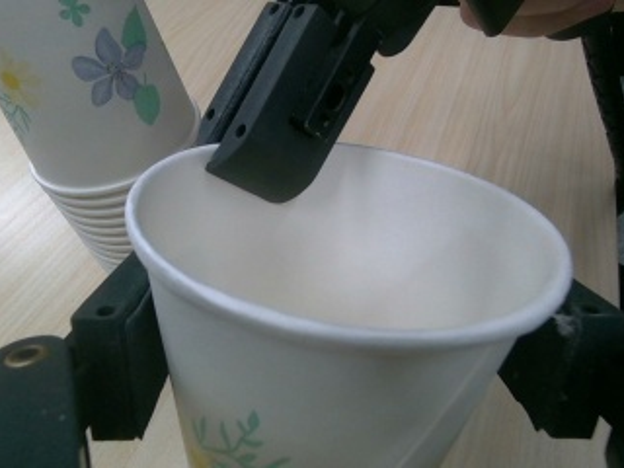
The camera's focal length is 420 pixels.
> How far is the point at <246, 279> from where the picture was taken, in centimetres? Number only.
9.3
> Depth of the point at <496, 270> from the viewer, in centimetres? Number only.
7.9
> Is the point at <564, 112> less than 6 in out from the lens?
No
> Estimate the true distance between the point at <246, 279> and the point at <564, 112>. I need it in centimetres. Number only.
32.4
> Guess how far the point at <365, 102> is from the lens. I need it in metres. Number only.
0.353
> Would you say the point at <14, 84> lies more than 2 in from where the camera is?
Yes
